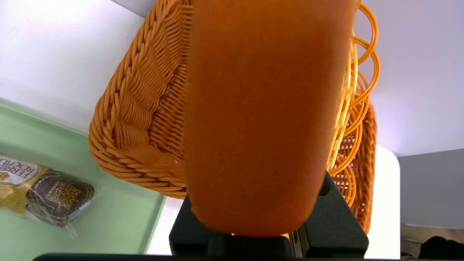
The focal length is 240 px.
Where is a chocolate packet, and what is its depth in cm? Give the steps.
Pixel: (44, 194)
Edges: (33, 215), (49, 168)
Apparent size = sqrt((49 - 33)**2 + (215 - 168)**2) = 50 px
Real size ~ 3.9 cm
Depth = focal length * real size / apparent size = 240 * 3.9 / 50 = 18.7 cm
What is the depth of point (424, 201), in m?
0.65
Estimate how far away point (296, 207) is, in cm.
5.5
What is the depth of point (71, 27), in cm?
26.1
